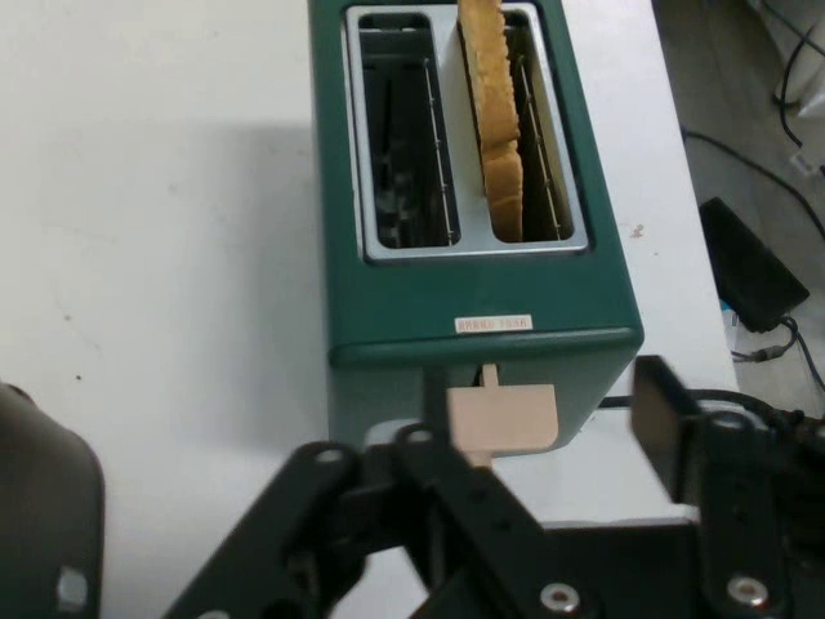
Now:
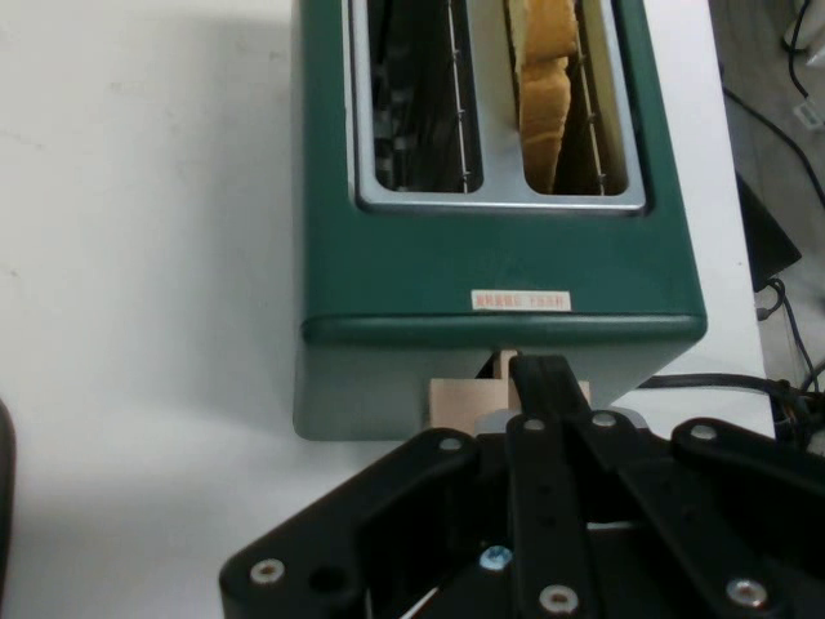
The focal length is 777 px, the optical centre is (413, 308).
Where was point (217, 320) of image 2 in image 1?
[263, 372]
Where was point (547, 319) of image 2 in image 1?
[514, 337]
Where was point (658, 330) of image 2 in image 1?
[603, 339]
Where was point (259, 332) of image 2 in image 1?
[298, 380]
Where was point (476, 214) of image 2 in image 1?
[455, 261]
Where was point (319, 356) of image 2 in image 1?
[343, 377]
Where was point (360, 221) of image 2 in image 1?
[368, 273]
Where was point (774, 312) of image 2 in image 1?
[788, 349]
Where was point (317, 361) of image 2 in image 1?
[342, 382]
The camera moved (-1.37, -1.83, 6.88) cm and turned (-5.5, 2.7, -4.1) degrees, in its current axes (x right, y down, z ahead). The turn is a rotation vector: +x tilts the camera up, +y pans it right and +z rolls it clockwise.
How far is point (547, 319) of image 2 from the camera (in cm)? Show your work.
Match in image 1: (514, 337)
Lens distortion: small
With the camera's turn undone = (514, 337) rotated by (5.5, -2.7, 4.1) degrees = (477, 268)
Parallax in x = 477 - 547 = -70 px
Pixels from centre = 477 - 413 = 64 px
Depth = (focal length * move right - pixels from centre * move ahead) / parallax = (777 * (-1.37) - 64 * 6.88) / (-70) = (-1064.49 - 440.32) / (-70) = -1504.81 / (-70) = 21.5 cm
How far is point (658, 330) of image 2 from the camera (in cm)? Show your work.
Match in image 1: (603, 339)
Lens distortion: small
With the camera's turn undone = (603, 339) rotated by (5.5, -2.7, 4.1) degrees = (565, 277)
Parallax in x = 565 - 658 = -93 px
Pixels from centre = 565 - 413 = 152 px
Depth = (focal length * move right - pixels from centre * move ahead) / parallax = (777 * (-1.37) - 152 * 6.88) / (-93) = (-1064.49 - 1045.76) / (-93) = -2110.25 / (-93) = 22.7 cm
